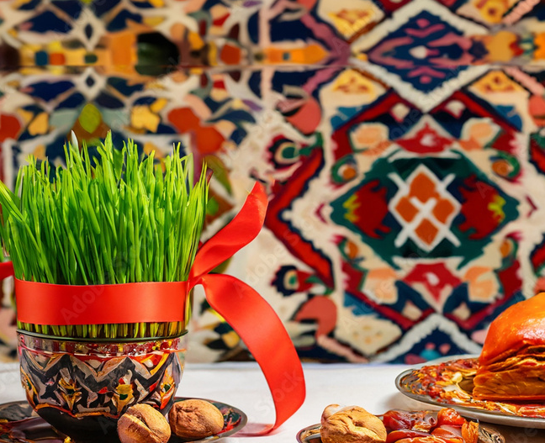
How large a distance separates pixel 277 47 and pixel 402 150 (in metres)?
0.22

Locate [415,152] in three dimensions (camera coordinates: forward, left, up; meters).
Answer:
(1.14, -0.19, 0.09)

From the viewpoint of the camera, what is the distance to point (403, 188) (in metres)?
1.14

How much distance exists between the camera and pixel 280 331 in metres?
0.79

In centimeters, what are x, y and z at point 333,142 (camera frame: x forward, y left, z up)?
(115, -8, 11)

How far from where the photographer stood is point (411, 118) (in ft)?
3.74

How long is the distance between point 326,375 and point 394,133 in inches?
13.3

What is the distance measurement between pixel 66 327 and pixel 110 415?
80mm

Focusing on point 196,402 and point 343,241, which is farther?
point 343,241

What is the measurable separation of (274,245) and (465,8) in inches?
16.4

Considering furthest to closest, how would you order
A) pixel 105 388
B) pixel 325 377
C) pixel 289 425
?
pixel 325 377, pixel 289 425, pixel 105 388

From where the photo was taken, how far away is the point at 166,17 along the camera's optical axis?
45.6 inches

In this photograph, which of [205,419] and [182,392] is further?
[182,392]

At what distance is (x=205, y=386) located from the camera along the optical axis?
40.0 inches

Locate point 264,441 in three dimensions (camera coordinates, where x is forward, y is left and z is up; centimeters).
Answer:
(77, 1, -20)

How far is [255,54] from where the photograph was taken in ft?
3.77

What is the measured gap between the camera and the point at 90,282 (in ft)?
2.32

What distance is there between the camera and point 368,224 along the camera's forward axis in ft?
3.77

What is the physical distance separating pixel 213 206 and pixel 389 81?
0.30m

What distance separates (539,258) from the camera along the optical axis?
1.14 meters

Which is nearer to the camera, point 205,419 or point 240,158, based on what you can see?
point 205,419

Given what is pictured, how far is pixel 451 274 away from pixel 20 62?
66 cm

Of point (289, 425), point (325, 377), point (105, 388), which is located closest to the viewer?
point (105, 388)
